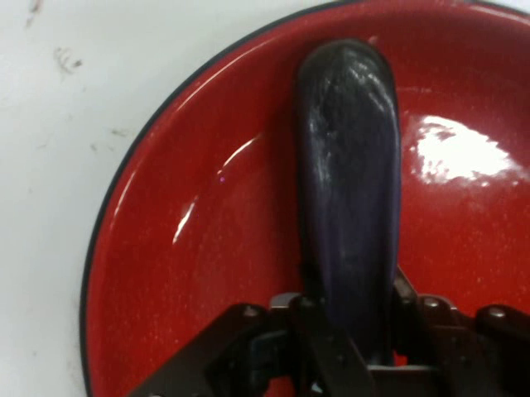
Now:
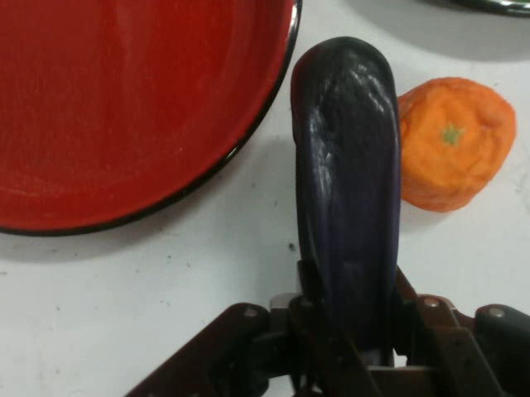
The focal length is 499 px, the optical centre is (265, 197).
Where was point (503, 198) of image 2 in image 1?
out of view
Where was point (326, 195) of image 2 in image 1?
moved
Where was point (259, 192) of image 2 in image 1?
out of view
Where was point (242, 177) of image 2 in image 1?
out of view
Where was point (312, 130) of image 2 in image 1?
moved
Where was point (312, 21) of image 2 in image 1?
out of view
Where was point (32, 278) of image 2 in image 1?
out of view
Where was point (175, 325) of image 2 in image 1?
out of view
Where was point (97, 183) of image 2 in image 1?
out of view
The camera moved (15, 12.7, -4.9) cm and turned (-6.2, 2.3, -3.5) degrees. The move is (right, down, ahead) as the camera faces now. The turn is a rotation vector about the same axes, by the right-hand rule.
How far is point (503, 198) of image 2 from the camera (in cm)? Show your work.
Match in image 1: out of view, so can't triangulate
Estimated depth ≈ 25.9 cm
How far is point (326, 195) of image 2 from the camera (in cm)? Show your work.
Match in image 1: it moved, so can't triangulate
Estimated depth ≈ 15.0 cm
